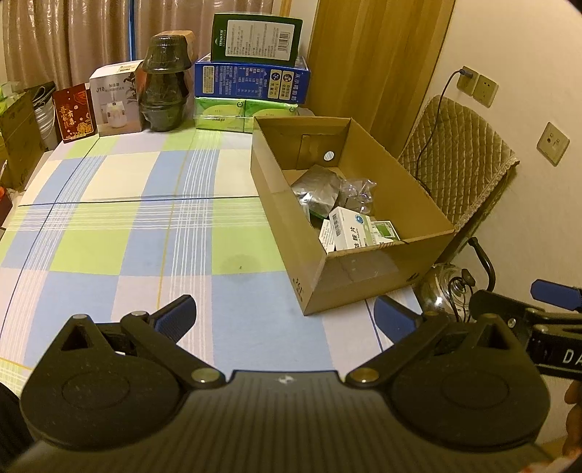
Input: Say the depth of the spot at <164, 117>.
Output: 59.9 centimetres
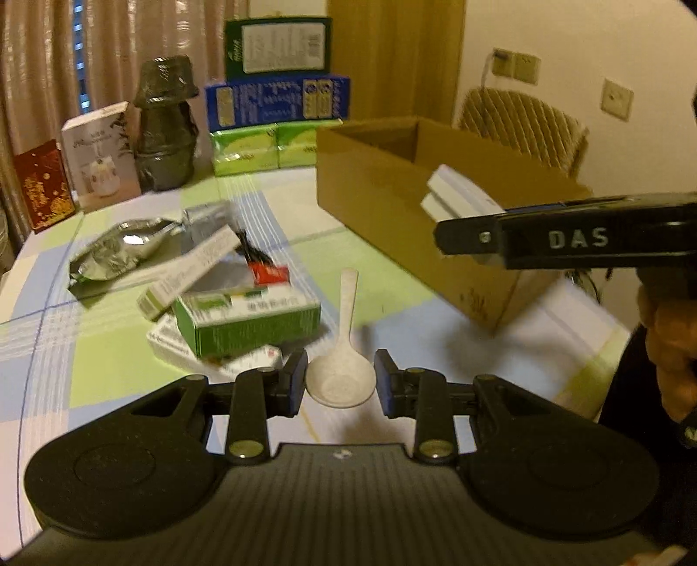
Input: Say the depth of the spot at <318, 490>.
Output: 4.9 centimetres
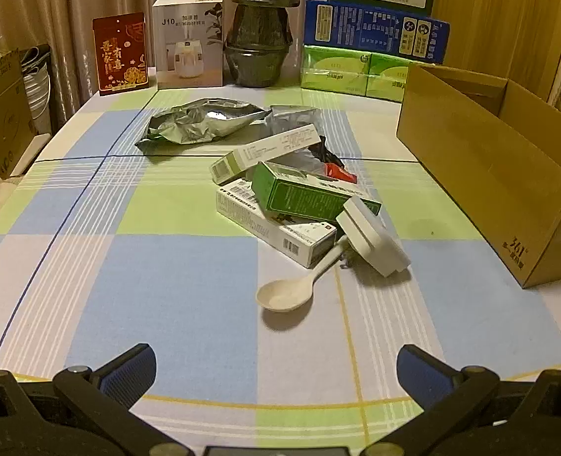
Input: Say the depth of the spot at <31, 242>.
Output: 33.3 centimetres
